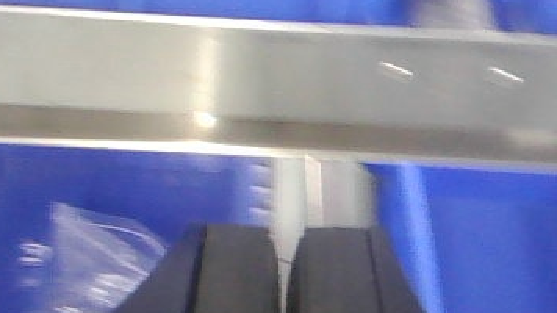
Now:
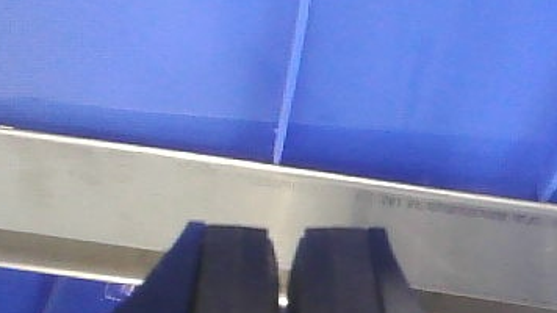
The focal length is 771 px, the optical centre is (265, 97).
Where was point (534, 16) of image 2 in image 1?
out of view
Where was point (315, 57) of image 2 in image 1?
out of view
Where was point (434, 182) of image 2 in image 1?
[258, 17]
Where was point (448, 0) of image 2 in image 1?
out of view
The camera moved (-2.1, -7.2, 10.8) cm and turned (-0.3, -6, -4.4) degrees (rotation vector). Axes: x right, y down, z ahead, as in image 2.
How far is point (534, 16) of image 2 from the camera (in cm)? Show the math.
In image 1: out of view, so can't triangulate
Depth by eye: about 22.2 cm
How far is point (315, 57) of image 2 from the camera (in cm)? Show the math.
In image 1: out of view, so can't triangulate
Depth by eye: about 24.0 cm
